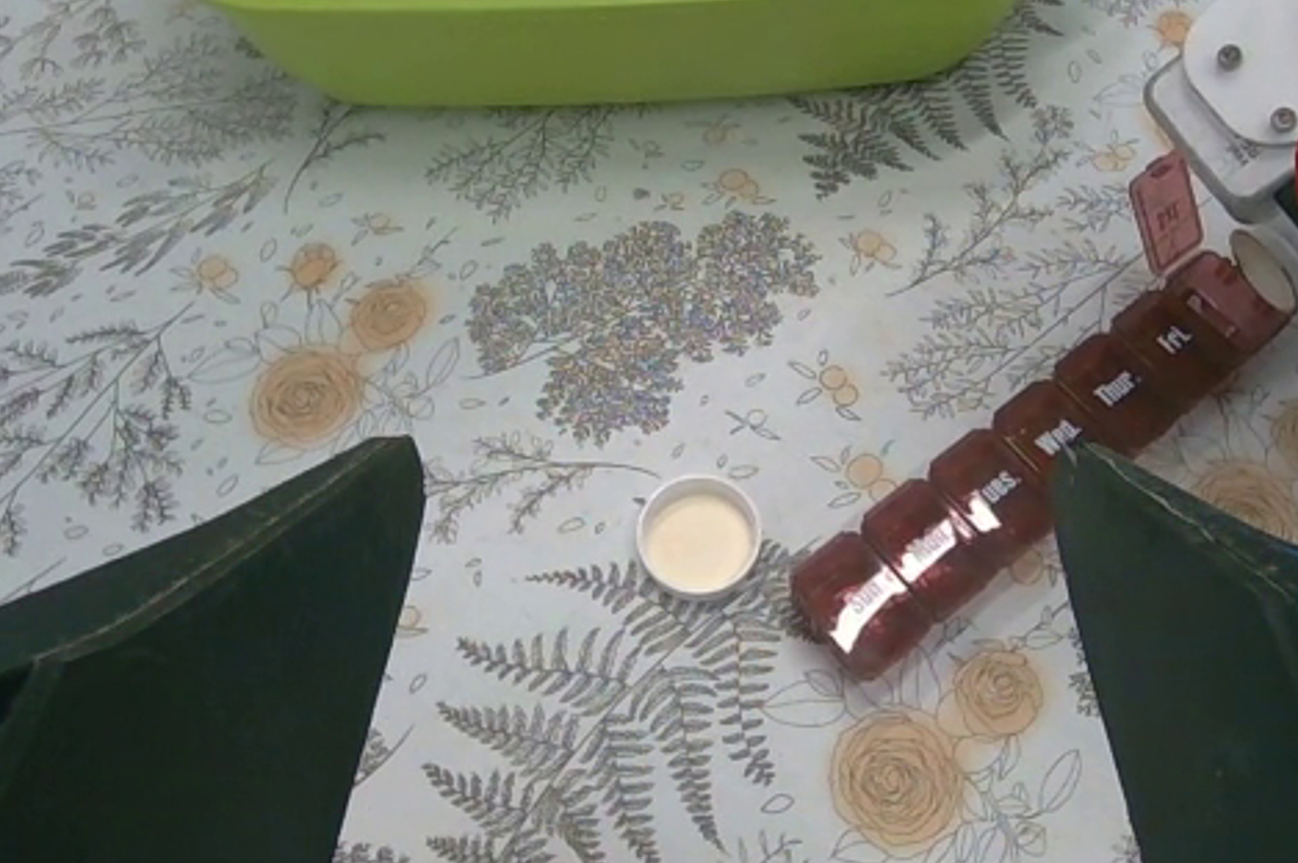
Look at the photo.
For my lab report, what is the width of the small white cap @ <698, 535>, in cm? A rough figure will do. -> approx. 4 cm
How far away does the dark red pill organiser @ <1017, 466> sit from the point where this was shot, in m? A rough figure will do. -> approx. 0.34 m
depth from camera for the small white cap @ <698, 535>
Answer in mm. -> approx. 356 mm
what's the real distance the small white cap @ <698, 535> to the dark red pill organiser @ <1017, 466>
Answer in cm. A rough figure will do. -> approx. 10 cm
